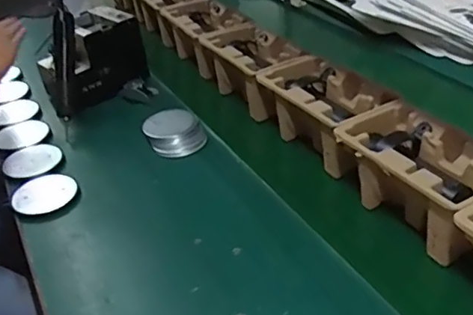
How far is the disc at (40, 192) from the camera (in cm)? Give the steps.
Edges: (10, 205), (77, 184)
Physical size ≈ 10.8 cm
Size in pixels = √((77 - 10)² + (205 - 184)²) = 70 px
Focal length ≈ 530 px
Distance from the camera = focal length × physical size / size in pixels = 530 × 10.8 / 70 = 81.8 cm
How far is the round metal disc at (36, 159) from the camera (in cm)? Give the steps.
Edges: (2, 170), (62, 152)
Physical size ≈ 10.6 cm
Size in pixels = √((62 - 2)² + (170 - 152)²) = 63 px
Distance from the camera = focal length × physical size / size in pixels = 530 × 10.6 / 63 = 89.2 cm
